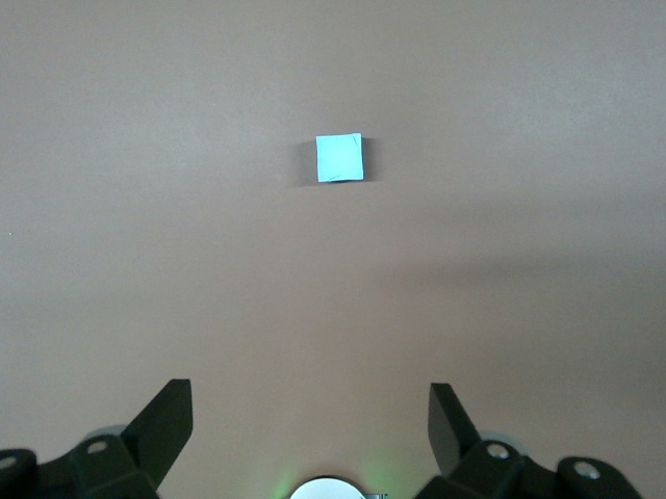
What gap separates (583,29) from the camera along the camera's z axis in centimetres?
54.5

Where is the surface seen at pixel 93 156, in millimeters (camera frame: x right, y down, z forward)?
(-364, -146, 598)

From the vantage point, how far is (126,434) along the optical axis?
4.57 inches

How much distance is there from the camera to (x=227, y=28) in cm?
55.7

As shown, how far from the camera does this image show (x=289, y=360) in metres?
0.66

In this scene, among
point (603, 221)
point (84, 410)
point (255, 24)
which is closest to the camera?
point (255, 24)

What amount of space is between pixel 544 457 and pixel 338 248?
505 millimetres

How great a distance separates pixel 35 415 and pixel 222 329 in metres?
0.37

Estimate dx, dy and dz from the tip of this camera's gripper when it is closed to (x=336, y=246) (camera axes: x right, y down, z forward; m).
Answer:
(0.011, -0.073, 0.453)

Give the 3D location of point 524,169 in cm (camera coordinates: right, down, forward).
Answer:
(27.6, -12.3, 58.6)

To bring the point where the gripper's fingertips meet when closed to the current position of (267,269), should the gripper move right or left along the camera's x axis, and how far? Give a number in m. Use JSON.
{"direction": "left", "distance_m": 0.096}

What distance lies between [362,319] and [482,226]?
0.23 metres

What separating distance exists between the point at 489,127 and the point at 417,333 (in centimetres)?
32.8

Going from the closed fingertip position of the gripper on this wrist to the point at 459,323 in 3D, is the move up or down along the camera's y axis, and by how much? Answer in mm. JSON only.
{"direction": "down", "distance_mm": 48}

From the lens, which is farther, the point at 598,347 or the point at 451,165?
the point at 598,347

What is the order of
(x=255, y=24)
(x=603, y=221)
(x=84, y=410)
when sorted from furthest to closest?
(x=84, y=410) > (x=603, y=221) > (x=255, y=24)

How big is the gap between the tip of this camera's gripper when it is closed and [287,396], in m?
0.54

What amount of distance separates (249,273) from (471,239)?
34.5 cm

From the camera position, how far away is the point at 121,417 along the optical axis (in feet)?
2.25

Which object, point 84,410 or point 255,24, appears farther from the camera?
point 84,410

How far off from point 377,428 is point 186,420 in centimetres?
59.4

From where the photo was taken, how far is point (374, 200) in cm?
60.2

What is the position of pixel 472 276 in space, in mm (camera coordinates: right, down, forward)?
(211, 34, 621)

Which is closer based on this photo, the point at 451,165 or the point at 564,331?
the point at 451,165

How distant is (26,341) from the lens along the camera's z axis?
663 mm

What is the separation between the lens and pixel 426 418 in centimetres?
67.3

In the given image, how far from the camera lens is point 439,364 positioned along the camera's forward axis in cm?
65.2
